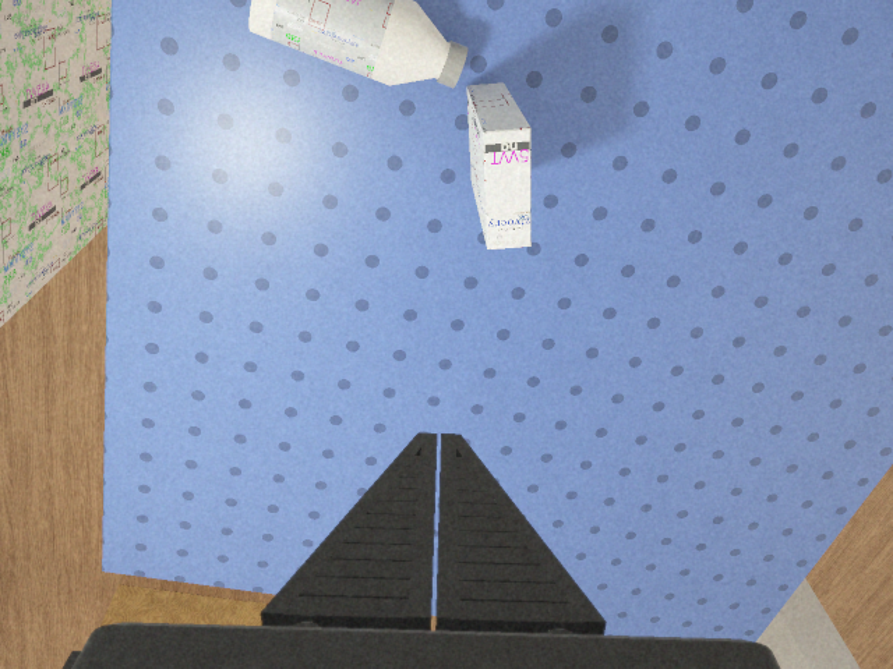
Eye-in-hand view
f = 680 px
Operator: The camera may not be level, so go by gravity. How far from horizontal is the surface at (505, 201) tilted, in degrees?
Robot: 0
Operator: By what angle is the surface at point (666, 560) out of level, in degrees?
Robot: 0
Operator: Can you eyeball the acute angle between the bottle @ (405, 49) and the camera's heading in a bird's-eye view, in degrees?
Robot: 65
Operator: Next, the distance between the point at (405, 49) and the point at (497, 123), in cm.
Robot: 9.4
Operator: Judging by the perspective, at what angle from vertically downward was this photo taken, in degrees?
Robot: 31
